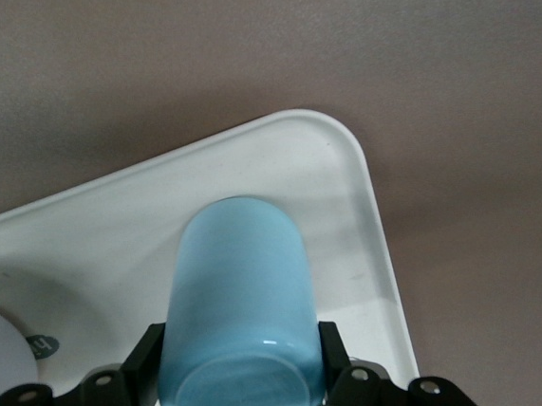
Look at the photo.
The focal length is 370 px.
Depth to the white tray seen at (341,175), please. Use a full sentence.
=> The depth of the white tray seen at (341,175) is 18.9 cm.
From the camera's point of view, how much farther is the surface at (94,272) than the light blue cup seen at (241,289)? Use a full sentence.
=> The surface at (94,272) is farther from the camera than the light blue cup seen at (241,289) by 6.3 cm.
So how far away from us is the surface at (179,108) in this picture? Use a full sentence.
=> The surface at (179,108) appears at a camera distance of 17.1 cm.
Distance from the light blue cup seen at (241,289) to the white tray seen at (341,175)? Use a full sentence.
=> The white tray seen at (341,175) and the light blue cup seen at (241,289) sit about 8.6 cm from each other.
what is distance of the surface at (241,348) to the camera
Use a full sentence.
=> The camera is separated from the surface at (241,348) by 11.5 cm.
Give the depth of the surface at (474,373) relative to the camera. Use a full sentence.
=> Judging by eye, the surface at (474,373) is 24.9 cm from the camera.
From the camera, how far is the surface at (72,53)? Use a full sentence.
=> Looking through the camera, the surface at (72,53) is about 15.9 cm away.
